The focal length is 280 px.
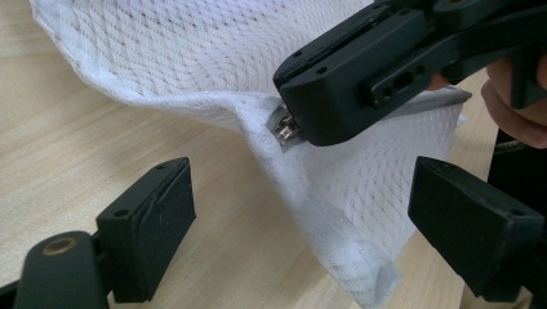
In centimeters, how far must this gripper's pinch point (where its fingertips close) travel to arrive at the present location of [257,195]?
4.4

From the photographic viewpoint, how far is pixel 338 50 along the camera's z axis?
0.077m

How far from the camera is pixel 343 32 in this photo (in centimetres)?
8.3

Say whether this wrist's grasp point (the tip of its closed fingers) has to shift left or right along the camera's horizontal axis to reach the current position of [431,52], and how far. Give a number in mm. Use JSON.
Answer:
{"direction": "right", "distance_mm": 32}

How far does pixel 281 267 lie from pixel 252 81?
0.346ft

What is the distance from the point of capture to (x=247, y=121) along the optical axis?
0.087m

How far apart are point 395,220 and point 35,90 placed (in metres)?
0.199

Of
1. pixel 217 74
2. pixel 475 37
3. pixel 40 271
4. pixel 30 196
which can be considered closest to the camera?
pixel 40 271

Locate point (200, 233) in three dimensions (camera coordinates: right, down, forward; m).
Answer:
(-0.034, 0.036, 0.128)

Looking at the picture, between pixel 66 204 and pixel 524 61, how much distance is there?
0.554 ft

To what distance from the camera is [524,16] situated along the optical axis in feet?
0.225

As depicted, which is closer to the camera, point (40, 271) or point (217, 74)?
point (40, 271)

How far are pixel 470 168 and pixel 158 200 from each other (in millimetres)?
305

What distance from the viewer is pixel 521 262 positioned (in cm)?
6.4

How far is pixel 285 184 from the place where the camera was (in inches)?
3.78

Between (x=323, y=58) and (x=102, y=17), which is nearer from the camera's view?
(x=323, y=58)

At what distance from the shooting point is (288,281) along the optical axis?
0.455 feet

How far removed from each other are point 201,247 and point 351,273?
6.5cm

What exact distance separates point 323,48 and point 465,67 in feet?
0.142

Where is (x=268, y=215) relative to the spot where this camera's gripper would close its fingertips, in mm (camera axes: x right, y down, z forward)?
(-12, 25, 35)

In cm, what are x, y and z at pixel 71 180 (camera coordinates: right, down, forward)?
(-8.2, 1.1, 11.3)

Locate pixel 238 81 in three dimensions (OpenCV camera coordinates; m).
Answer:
(-0.021, -0.043, 0.163)

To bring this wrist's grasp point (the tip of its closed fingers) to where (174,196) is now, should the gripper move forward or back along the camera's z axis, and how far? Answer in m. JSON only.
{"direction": "back", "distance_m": 0.031}

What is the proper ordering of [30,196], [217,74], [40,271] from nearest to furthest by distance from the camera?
[40,271] → [30,196] → [217,74]

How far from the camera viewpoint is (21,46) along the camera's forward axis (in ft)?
0.409

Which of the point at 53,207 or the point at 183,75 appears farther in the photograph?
the point at 183,75

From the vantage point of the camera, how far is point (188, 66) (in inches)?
6.11
